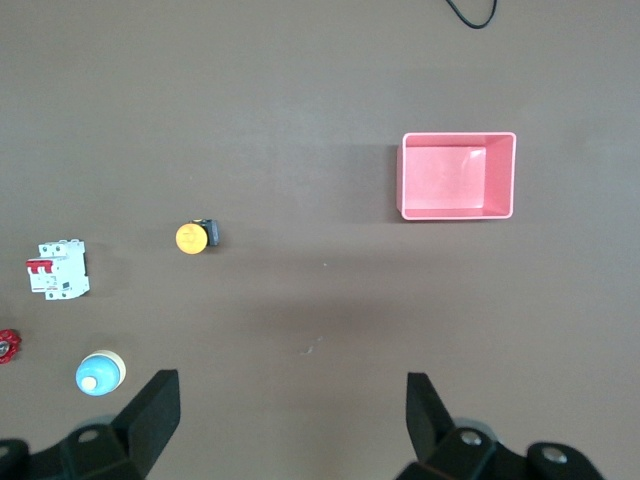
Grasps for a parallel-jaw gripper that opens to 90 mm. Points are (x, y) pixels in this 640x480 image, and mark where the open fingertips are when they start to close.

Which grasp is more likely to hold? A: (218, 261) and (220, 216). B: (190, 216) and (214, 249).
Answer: B

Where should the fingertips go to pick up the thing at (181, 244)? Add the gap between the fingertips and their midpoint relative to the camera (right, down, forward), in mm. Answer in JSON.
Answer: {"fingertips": [[189, 215], [207, 256]], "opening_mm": 59, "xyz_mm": [-165, -8, 515]}

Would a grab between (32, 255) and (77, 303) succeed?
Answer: Yes

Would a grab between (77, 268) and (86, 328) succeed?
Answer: No

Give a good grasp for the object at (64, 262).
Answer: [[53, 238], [63, 301]]

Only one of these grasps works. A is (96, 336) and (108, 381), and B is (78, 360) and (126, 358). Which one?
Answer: B

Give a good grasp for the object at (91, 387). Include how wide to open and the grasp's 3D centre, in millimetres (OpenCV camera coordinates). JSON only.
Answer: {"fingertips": [[85, 350], [123, 389]], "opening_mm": 82, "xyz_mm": [-328, 194, 576]}

